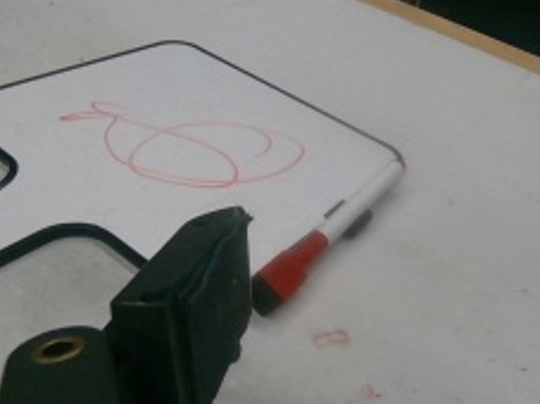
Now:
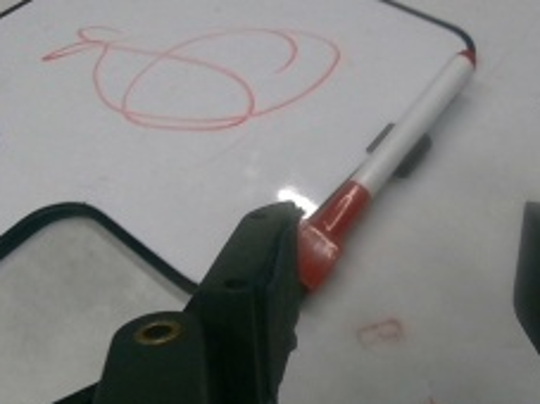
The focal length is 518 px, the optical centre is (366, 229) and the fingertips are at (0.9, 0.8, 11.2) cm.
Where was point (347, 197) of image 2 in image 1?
[314, 239]
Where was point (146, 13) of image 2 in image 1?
[150, 100]
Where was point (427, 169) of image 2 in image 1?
[367, 235]
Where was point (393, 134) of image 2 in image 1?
[345, 206]
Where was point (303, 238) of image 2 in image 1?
[279, 260]
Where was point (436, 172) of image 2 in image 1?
[374, 237]
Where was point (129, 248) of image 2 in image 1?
[131, 263]
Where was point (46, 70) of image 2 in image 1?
[62, 126]
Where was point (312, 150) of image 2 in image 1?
[283, 212]
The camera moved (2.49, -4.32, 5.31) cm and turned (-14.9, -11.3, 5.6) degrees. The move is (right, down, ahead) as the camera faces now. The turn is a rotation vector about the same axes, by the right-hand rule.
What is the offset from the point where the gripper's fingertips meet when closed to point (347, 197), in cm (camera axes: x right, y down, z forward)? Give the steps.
Match in image 1: (314, 239)
Lens distortion: small
With the camera's turn undone = (314, 239) rotated by (14.9, 11.3, -5.6) degrees = (411, 102)
Disparity in y = 102 - 197 = -95 px
Pixels from centre = 102 - 229 = -127 px
Depth = (focal length * move down - pixels from centre * move ahead) / disparity = (518 * (-4.32) - (-127) * 5.31) / (-95) = (-2237.76 - (-674.37)) / (-95) = -1563.39 / (-95) = 16.5 cm
Right of the camera = (x - centre x) * depth / focal length = (347 - 366) * 16.5 / 518 = -0.6 cm
Down from the camera = (y - centre y) * depth / focal length = (197 - 229) * 16.5 / 518 = -1.0 cm
Offset = (right, down, depth) - fingertips = (-0.6, -1.0, 16.5) - (0.9, 0.8, 11.2) = (-1.5, -1.8, 5.3) cm
Would closing now pinch that exact spot? no
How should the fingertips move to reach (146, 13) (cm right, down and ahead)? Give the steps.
Match in image 1: (150, 100)
Lens distortion: small
With the camera's turn undone = (150, 100) rotated by (14.9, 11.3, -5.6) degrees = (229, -24)
Disparity in x = 229 - 146 = 83 px
Pixels from centre = 229 - 366 = -137 px
Depth = (focal length * move right - pixels from centre * move ahead) / disparity = (518 * 2.49 - (-137) * 5.31) / 83 = (1289.82 - (-727.47)) / 83 = 2017.29 / 83 = 24.3 cm
Right of the camera ≈ -10.4 cm
Down from the camera ≈ -10.3 cm
Offset = (right, down, depth) - fingertips = (-10.4, -10.3, 24.3) - (0.9, 0.8, 11.2) = (-11.3, -11.1, 13.1) cm
Would closing now pinch that exact spot? no
